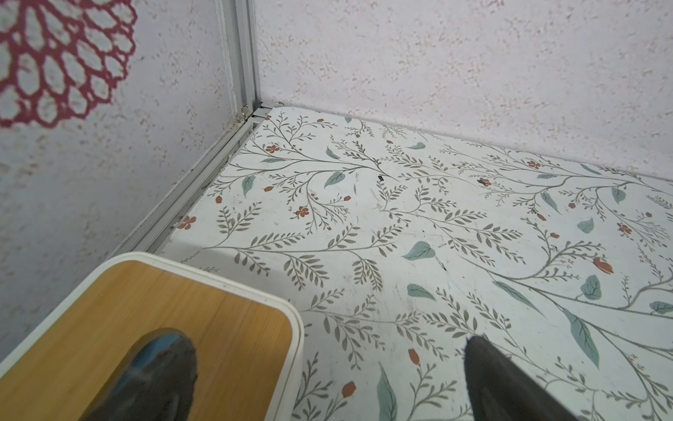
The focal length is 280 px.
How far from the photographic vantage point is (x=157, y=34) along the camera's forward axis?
27.9 cm

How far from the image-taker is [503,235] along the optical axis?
0.937 feet

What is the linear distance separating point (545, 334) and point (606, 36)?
34.2 cm

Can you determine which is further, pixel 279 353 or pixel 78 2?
pixel 78 2

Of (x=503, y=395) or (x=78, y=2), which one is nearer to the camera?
(x=503, y=395)

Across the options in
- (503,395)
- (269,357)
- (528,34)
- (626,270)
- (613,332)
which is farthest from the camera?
(528,34)

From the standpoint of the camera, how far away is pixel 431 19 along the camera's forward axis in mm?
352

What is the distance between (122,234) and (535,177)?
480mm

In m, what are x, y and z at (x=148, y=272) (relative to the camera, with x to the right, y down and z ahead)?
(-0.106, 0.032, 0.162)

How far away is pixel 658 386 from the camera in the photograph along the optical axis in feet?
0.68

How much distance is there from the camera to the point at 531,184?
34.5 cm

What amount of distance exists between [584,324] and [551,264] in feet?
0.17

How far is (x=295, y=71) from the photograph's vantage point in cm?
43.1

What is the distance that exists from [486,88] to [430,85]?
7.6 centimetres

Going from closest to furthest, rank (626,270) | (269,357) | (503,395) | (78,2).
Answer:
1. (503,395)
2. (269,357)
3. (78,2)
4. (626,270)

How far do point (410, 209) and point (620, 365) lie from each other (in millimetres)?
186

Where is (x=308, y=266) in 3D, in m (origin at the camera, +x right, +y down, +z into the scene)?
(-0.024, 0.044, 0.244)

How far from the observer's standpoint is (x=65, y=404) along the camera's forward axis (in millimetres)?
122

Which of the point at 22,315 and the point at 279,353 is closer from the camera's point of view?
the point at 279,353

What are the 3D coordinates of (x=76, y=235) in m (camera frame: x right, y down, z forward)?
(-0.229, 0.020, 0.249)

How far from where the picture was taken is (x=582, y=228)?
0.30m

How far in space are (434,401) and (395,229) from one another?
0.437 ft

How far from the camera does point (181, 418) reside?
0.07m
